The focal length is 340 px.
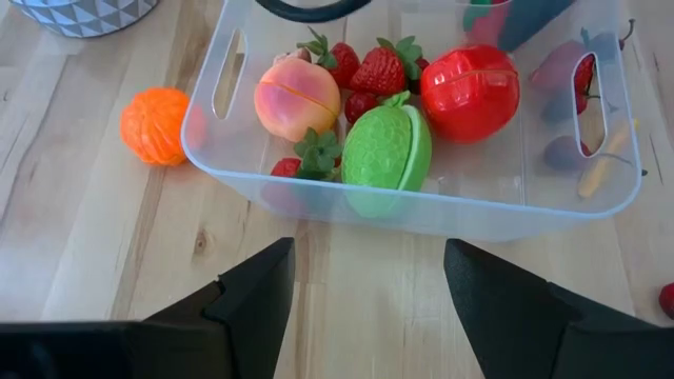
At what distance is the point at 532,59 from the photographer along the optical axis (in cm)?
25.4

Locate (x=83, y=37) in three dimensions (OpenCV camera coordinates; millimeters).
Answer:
(-216, -132, 284)

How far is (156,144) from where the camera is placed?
8.41 inches

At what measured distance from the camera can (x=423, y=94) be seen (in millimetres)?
204

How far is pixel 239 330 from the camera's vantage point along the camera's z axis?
63 mm

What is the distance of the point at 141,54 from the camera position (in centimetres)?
27.9

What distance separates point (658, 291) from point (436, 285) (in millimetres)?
126

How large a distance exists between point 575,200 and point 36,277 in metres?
0.35

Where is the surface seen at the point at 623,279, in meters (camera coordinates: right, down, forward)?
(0.166, 0.050, 0.197)

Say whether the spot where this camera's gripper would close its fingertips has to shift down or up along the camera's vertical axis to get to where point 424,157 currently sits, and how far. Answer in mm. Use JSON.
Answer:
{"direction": "up", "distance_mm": 39}

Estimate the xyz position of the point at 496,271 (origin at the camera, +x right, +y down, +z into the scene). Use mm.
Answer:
(37, 18, 80)

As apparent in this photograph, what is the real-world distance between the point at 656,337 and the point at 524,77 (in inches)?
9.86

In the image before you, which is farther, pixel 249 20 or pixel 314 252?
pixel 249 20

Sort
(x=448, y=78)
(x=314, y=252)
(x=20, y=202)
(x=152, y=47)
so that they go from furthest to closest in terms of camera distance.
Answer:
(x=152, y=47) → (x=20, y=202) → (x=314, y=252) → (x=448, y=78)

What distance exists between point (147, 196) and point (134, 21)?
6.48 inches

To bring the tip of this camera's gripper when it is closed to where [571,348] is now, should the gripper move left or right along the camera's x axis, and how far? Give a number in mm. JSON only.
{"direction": "right", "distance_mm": 28}

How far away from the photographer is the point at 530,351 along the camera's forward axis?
0.07 meters

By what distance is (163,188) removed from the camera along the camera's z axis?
234mm

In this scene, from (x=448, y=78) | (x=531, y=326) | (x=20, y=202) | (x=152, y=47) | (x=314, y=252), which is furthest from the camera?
(x=152, y=47)

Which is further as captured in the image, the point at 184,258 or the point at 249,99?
the point at 249,99

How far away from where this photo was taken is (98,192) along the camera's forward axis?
23.6cm

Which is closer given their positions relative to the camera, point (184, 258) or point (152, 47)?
point (184, 258)

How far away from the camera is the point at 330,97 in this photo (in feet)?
0.68

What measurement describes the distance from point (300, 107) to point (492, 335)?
15.9 centimetres

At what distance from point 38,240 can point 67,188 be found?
0.125 feet

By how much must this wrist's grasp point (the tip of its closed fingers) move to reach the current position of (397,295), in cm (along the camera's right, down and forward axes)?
(2.4, 4.1, 9.2)

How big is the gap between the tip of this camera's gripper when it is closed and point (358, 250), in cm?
10.4
